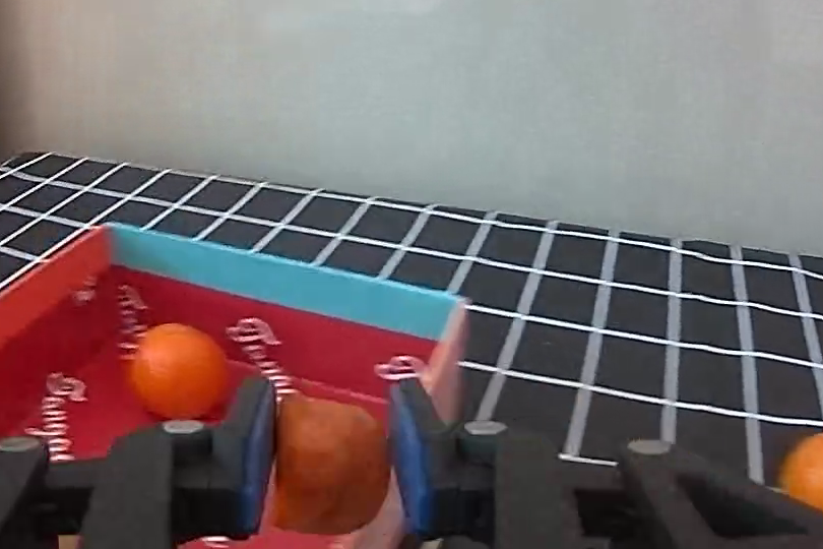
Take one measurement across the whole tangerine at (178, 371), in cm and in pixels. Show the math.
Physical size ≈ 4.0 cm
Edges: (129, 371), (229, 371)
Size in the image = 229 - 129 = 100 px
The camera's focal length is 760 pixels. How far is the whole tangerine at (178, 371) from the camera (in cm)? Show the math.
Depth = focal length · physical size / size in the image = 760 · 4.0 / 100 = 30.4 cm
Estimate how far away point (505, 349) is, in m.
0.346
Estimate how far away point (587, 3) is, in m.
0.437
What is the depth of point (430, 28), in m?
0.484
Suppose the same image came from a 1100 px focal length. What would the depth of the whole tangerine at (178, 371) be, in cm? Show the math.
Depth = focal length · physical size / size in the image = 1100 · 4.0 / 100 = 44.0 cm
